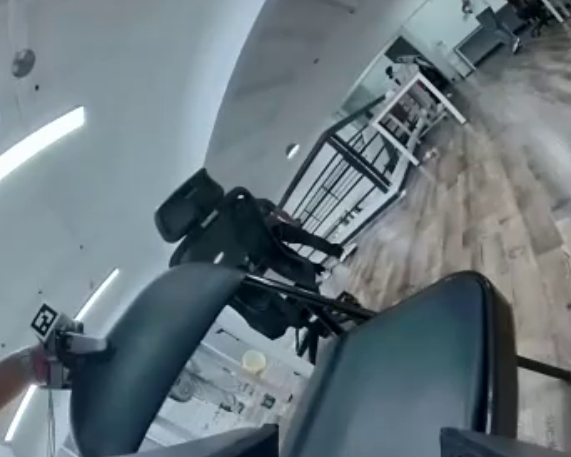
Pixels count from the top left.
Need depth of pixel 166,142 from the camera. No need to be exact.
370 cm.
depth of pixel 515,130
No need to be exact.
120 cm.
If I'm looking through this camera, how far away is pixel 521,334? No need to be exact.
41 cm.
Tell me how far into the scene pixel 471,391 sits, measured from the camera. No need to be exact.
12 cm.
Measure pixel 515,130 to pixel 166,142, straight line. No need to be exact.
394 cm.
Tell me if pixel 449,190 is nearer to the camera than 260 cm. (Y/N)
Y.
